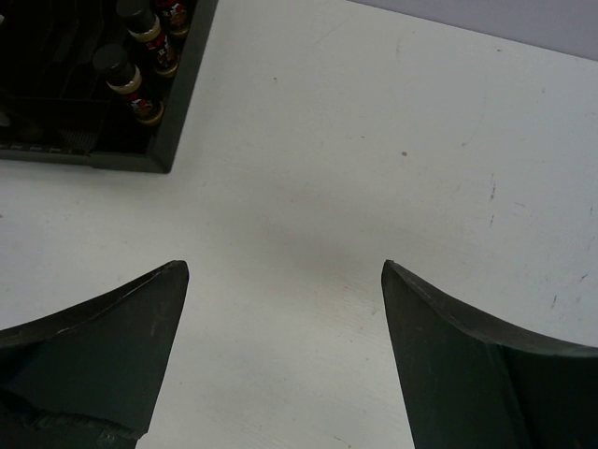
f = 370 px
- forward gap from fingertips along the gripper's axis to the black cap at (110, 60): 31.7 cm
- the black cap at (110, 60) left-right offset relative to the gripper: Left: 20.5 cm
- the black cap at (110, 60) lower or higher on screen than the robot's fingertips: Higher
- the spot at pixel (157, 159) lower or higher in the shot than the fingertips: Higher
